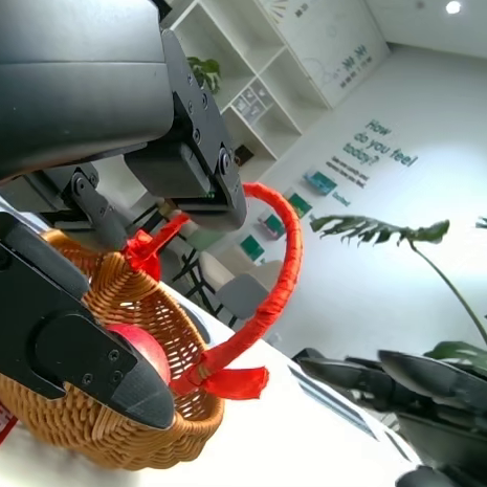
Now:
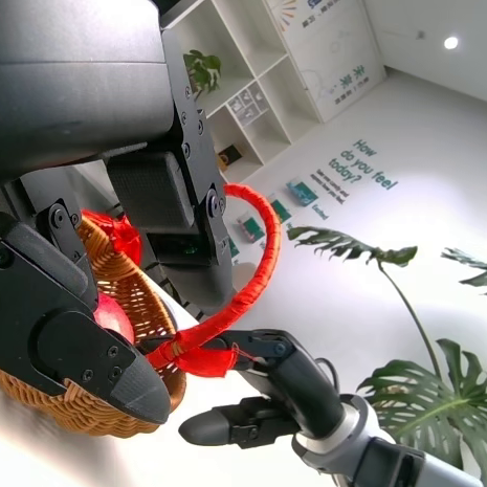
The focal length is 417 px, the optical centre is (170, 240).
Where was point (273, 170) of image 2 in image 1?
[288, 164]
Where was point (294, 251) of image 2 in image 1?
[320, 243]
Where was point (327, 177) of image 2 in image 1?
[343, 163]
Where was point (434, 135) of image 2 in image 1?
[449, 104]
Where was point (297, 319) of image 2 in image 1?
[334, 312]
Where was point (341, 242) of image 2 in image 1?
[368, 227]
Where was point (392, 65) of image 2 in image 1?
[394, 40]
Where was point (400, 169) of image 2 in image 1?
[418, 143]
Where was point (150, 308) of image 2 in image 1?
[177, 324]
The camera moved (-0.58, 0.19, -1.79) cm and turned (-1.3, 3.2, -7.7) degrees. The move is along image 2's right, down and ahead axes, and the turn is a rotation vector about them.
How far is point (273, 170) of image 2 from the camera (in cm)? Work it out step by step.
Match in image 1: (288, 164)
Lens distortion: small
With the camera's turn undone = (288, 164) rotated by (1.3, -3.2, 7.7) degrees = (273, 170)
Disparity in x = 273 - 273 = 0 px, too small to triangulate
Depth ≈ 417.2 cm
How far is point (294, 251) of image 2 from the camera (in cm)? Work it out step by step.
Match in image 1: (320, 243)
Lens distortion: small
With the camera's turn undone = (320, 243) rotated by (1.3, -3.2, 7.7) degrees = (293, 252)
Disparity in x = 293 - 294 = -1 px, too small to triangulate
Depth ≈ 340.5 cm
